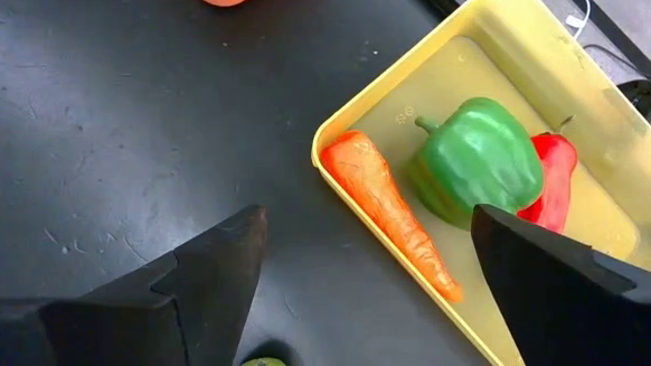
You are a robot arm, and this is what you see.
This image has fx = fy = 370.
In the picture, would the yellow-green bin at pixel column 614, row 219 be moved right or left to get to the green pepper at pixel column 477, row 170?
(A) left (B) right
-> A
Looking through the camera, how would the red pepper at pixel column 554, row 175 have to move, left/right, up/down and forward/back, to end up at the yellow-green bin at pixel column 614, row 219?
(A) 2.9 inches to the right; 1.5 inches down; 1.5 inches forward (B) 2.9 inches to the left; 1.5 inches up; 1.5 inches forward (C) 2.9 inches to the right; 1.5 inches up; 1.5 inches forward (D) 2.9 inches to the left; 1.5 inches down; 1.5 inches forward
-> A
